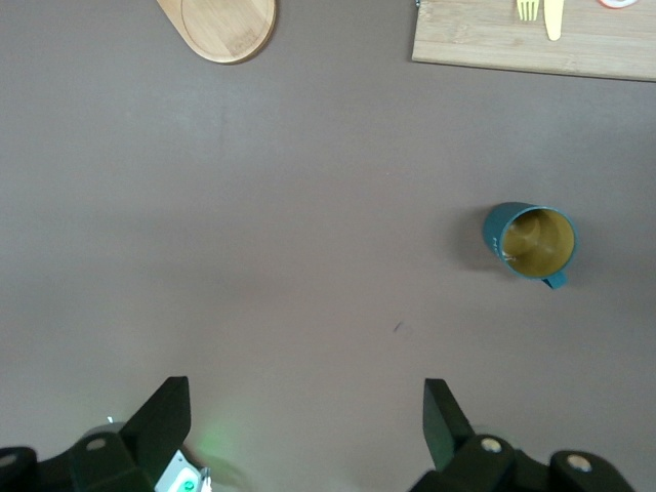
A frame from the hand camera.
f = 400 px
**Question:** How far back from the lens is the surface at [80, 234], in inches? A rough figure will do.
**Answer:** 24 inches

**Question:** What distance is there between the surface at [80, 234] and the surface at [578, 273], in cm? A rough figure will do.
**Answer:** 74 centimeters

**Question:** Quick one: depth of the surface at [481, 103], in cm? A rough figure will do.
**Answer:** 51 centimeters

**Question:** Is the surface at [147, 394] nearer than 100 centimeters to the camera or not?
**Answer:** yes

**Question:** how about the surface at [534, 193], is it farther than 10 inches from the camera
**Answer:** yes

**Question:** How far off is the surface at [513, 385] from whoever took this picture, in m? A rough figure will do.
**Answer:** 0.57 meters

